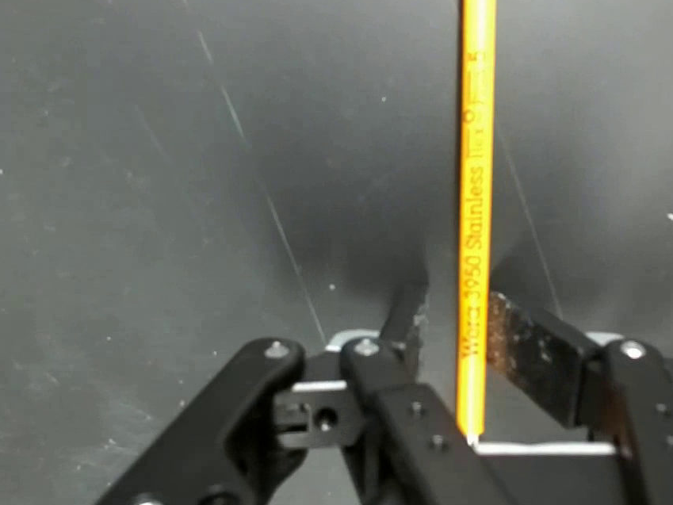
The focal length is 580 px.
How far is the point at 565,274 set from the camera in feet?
0.537

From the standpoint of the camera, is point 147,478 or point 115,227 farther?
point 115,227

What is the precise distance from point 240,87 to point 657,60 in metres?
0.111

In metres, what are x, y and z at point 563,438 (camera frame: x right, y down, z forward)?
(0.039, 0.032, 0.098)

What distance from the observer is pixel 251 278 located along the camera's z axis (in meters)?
0.173

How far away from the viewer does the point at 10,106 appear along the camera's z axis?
0.169m

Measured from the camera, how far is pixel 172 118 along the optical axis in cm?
16.5

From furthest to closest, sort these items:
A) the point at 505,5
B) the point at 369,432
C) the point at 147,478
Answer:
the point at 505,5, the point at 369,432, the point at 147,478

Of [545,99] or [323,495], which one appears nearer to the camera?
[323,495]

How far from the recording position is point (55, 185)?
0.567 ft

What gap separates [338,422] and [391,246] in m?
0.065

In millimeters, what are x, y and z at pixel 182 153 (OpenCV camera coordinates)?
(-44, -28, 167)

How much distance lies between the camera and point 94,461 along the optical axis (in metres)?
0.194

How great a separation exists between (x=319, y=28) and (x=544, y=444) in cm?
11.6

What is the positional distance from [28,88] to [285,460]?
0.133m

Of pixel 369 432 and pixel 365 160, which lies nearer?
pixel 369 432

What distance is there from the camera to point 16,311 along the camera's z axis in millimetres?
184

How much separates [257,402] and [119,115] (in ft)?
0.332

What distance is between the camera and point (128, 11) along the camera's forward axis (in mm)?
159

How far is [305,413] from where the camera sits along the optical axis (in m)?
0.103

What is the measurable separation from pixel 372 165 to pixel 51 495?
0.504 feet

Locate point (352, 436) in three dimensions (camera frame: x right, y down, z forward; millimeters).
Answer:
(3, 38, 119)

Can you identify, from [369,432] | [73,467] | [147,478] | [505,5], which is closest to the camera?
[147,478]
